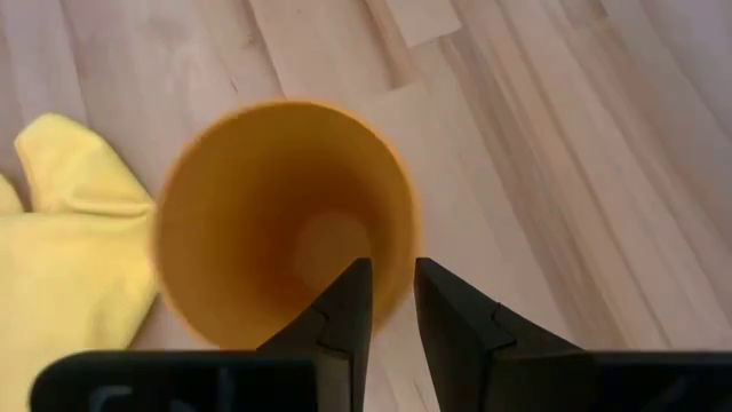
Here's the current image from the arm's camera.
### The yellow-orange cup: nearer than 19 cm to the end effector's fingertips?
(A) Yes
(B) No
A

### The yellow cloth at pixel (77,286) is on the left or the right of the end effector?
(A) left
(B) right
A

### How much up or down, in gripper terms, separates the jaws' aim from the yellow cloth?
(A) 6.2 cm up
(B) 6.2 cm down
B

### How much distance separates the camera from the yellow cloth?
(A) 40.1 cm
(B) 21.3 cm
(C) 11.3 cm
B

